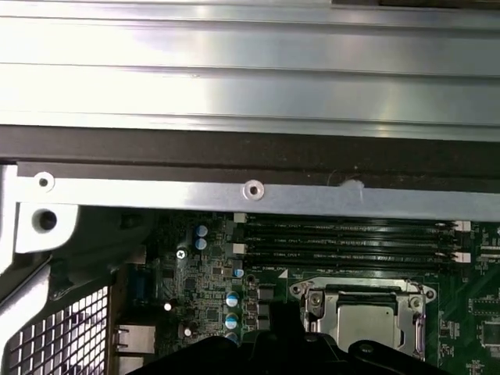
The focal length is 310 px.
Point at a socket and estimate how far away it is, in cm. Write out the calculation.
Pixel: (363, 312)
Edges: (305, 307), (424, 320)
Apparent size = √((424 - 305)² + (320 - 307)²) = 120 px
True size ≈ 8.2 cm
Depth = focal length × true size / apparent size = 310 × 8.2 / 120 = 21.2 cm
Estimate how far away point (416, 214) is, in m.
0.07
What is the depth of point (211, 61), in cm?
25.0
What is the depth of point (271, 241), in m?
0.22
